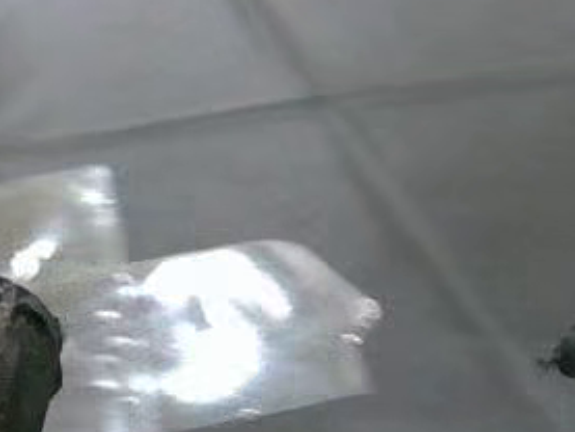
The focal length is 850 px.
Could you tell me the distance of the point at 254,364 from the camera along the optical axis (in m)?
0.219

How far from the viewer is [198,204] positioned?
0.904 ft

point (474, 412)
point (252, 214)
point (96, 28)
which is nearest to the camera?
point (474, 412)

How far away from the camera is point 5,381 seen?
8.3cm

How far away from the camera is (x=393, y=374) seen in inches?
8.51

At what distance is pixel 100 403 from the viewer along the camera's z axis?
20.9 centimetres

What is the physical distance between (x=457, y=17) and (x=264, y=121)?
0.120 meters

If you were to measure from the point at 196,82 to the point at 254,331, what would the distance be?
5.74 inches

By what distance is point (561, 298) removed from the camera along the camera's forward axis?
0.237m

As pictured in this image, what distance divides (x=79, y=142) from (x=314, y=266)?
0.110 m

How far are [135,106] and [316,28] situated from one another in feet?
0.323

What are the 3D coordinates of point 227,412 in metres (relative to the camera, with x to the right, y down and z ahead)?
(-0.015, 0.049, 0.207)

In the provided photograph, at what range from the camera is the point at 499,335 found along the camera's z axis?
226 mm

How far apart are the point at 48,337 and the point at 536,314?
0.545 feet

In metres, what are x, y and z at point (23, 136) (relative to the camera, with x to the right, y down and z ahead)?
(-0.098, -0.029, 0.311)

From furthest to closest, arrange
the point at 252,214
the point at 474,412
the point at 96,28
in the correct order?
the point at 96,28 > the point at 252,214 > the point at 474,412

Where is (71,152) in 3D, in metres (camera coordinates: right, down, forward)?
(-0.078, -0.023, 0.302)

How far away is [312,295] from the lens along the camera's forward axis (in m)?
0.240

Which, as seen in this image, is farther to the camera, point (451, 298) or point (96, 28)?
point (96, 28)

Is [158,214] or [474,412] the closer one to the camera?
[474,412]

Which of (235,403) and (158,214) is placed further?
(158,214)

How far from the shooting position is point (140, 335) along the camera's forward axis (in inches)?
8.96

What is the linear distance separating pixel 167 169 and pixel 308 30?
0.120 m
